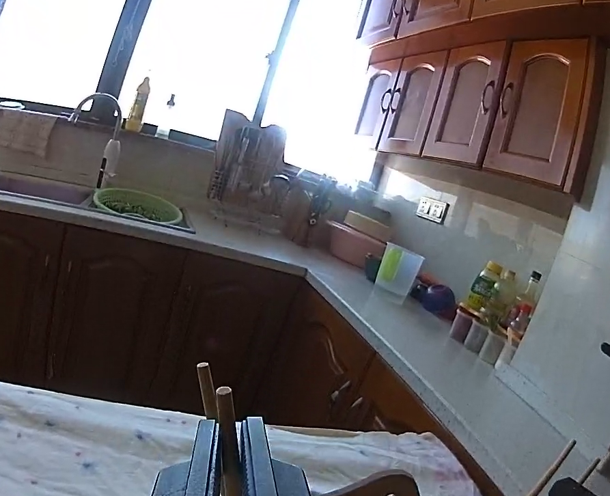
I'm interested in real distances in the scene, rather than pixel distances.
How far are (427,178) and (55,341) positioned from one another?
1.558 meters

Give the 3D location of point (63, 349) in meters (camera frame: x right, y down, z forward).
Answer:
(-0.717, 0.288, 1.086)

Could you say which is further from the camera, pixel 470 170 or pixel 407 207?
pixel 407 207

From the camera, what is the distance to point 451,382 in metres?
0.745

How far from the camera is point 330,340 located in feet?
3.427

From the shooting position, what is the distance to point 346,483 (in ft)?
1.403

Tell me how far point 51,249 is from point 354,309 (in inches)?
32.47

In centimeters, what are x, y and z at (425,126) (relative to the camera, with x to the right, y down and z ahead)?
(41.4, -41.6, 135.5)

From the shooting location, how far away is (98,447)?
33.6 cm

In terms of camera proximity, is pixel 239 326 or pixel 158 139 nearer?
pixel 239 326

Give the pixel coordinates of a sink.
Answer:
(20, 187)

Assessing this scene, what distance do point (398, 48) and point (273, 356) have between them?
1252 millimetres

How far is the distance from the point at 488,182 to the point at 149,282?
1.072 meters

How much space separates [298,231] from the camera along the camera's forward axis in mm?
1662

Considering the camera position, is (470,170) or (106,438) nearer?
(106,438)

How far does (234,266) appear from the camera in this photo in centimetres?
120.7

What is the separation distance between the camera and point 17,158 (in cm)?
134.5

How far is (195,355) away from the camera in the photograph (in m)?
1.235

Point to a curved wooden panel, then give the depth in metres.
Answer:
[389, 494], 0.182 metres
